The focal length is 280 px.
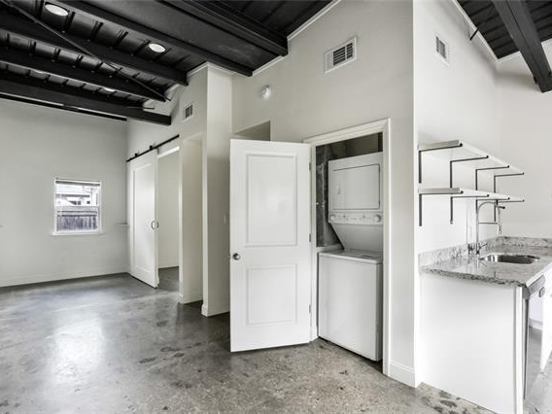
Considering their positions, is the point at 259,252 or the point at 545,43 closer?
the point at 259,252

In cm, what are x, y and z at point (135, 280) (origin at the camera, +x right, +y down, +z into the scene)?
(-286, 149, 564)

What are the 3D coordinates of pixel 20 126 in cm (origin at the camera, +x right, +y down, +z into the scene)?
(-489, -153, 526)

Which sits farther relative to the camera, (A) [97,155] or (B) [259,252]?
(A) [97,155]

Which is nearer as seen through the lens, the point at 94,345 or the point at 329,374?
the point at 329,374

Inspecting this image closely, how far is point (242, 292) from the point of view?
2.77 m

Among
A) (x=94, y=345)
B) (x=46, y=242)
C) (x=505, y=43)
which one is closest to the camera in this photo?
(x=94, y=345)

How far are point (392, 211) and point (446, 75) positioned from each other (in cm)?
141

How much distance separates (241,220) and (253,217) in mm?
122

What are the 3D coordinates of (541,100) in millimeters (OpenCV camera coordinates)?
(3259, -1306, 3540)

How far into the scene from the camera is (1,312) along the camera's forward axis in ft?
12.3

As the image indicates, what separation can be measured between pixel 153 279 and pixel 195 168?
2.29 m

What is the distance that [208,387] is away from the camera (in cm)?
218

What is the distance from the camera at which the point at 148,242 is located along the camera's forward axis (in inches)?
205

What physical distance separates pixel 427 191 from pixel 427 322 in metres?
1.03

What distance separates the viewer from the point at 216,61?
3230 millimetres

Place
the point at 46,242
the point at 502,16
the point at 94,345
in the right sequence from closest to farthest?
1. the point at 502,16
2. the point at 94,345
3. the point at 46,242

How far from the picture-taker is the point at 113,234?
6.22 m

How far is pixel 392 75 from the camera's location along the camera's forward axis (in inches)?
90.0

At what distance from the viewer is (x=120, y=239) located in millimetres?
6325

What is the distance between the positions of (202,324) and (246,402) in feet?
5.20

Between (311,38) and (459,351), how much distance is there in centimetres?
306

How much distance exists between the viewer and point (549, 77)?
128 inches
